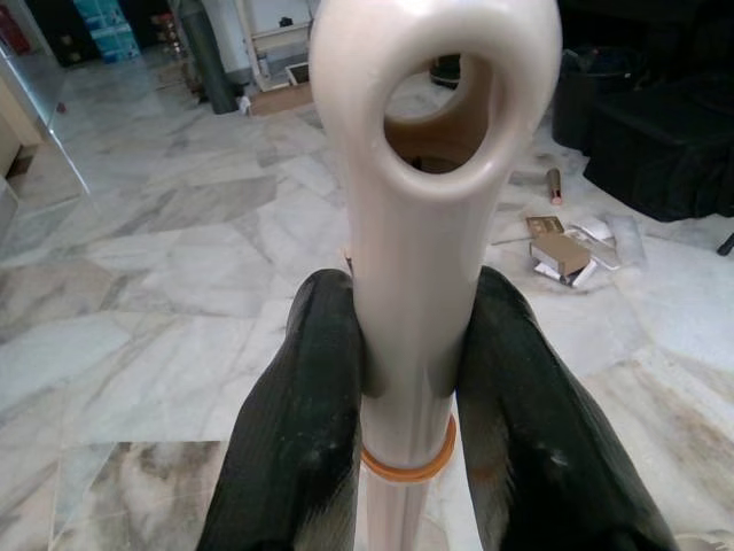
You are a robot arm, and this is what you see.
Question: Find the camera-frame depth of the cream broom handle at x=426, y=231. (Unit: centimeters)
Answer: 6 centimeters

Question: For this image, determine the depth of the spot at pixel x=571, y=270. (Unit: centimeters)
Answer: 111 centimeters

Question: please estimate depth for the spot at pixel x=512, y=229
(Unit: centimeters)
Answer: 134 centimeters

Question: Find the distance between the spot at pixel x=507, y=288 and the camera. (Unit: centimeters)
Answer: 9 centimeters

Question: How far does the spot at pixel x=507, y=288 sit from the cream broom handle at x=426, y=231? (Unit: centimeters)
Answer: 3 centimeters

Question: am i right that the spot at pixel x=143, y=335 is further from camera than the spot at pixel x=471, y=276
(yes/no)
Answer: yes

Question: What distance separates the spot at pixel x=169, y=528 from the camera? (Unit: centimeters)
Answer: 84 centimeters

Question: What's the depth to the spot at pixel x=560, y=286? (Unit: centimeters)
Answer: 114 centimeters

